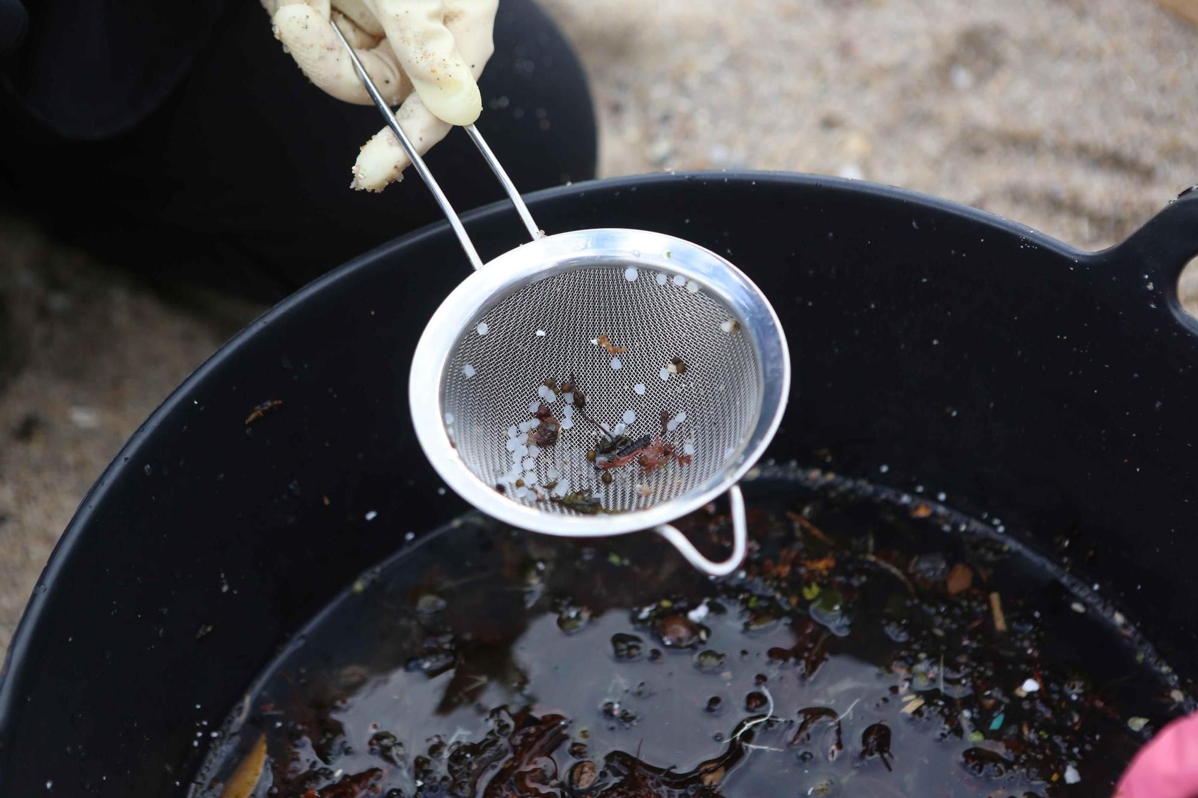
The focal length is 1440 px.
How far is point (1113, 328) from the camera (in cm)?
42.2
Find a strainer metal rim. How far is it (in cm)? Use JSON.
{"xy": [577, 257], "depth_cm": 40.9}
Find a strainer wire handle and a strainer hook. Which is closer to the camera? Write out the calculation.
Strainer wire handle: at (429, 174), depth ~ 39.1 cm
Strainer hook: at (735, 540), depth ~ 44.0 cm
Comparison: 39.1 < 44.0
Closer: strainer wire handle
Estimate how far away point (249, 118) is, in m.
0.47
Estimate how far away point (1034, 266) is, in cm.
42.7
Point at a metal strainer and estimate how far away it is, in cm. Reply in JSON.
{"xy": [596, 376], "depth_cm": 44.8}
